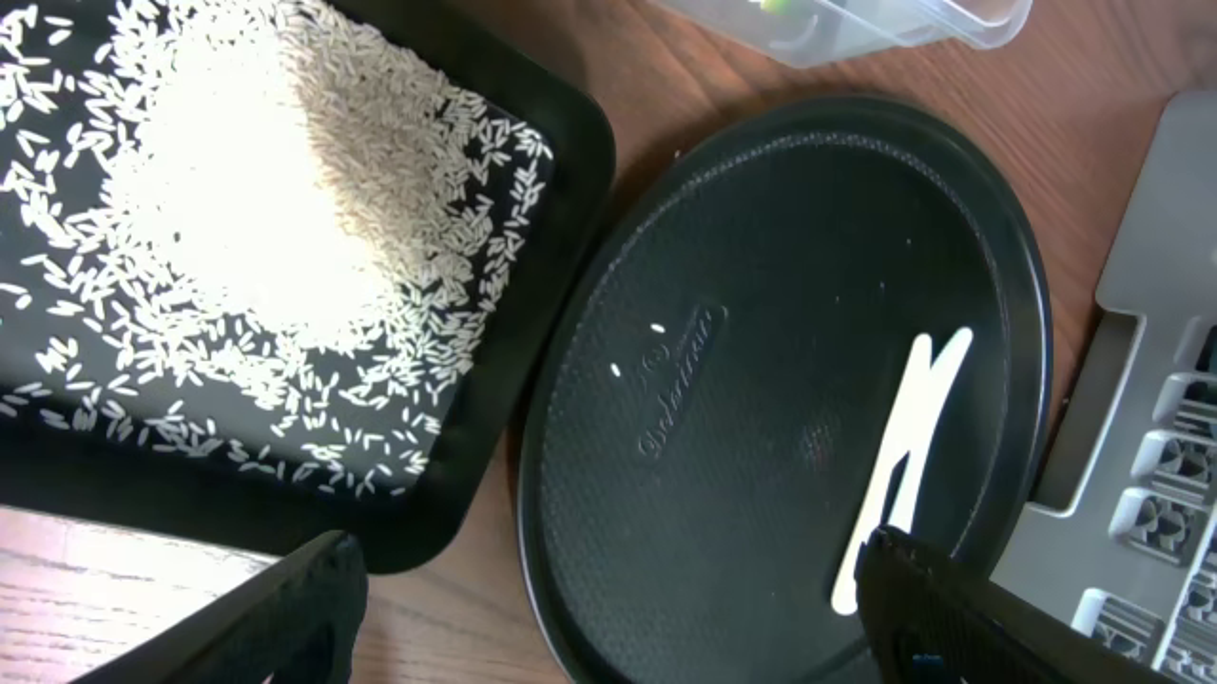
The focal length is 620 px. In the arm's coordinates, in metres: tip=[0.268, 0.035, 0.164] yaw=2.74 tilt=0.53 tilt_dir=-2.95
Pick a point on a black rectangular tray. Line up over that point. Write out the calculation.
Black rectangular tray: at (73, 475)
Where the gripper would land: (421, 358)
Offset right in the picture: about -0.113 m
Offset up in the picture: about -0.028 m
Picture right, in the arm's axes = (cos(yaw), sin(yaw)) = (cos(2.74), sin(2.74)) = (-0.920, 0.391)
Picture up, in the arm's axes = (-sin(yaw), cos(yaw)) = (-0.391, -0.920)
Move = offset right * picture right + offset up * picture up = -0.113 * (-0.920, 0.391) + (-0.028) * (-0.391, -0.920) = (0.115, -0.018) m
Goal = tip + move = (0.268, 0.035) + (0.115, -0.018) = (0.383, 0.017) m
Length of the move = sqrt(0.115^2 + (-0.018)^2) = 0.116 m
Lined up before the move (within 0.02 m)? 0.116 >= 0.02, so no
